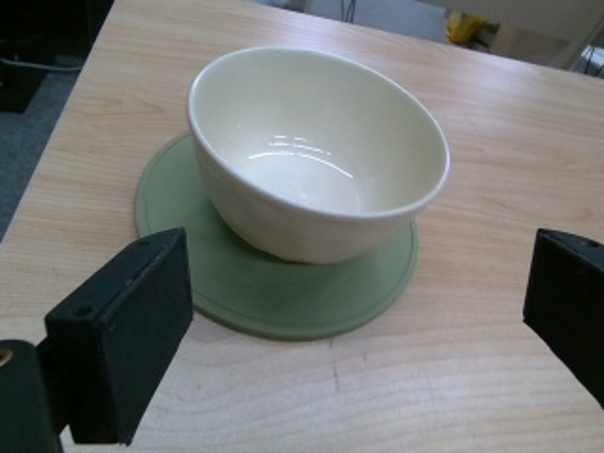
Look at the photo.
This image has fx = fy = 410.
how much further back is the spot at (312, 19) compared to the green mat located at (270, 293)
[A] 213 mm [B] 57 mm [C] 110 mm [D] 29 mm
[A] 213 mm
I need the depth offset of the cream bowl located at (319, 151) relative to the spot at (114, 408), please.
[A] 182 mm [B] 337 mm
[A] 182 mm
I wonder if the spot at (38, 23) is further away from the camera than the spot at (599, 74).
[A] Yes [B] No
[B] No
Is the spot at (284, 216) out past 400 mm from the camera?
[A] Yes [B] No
[B] No
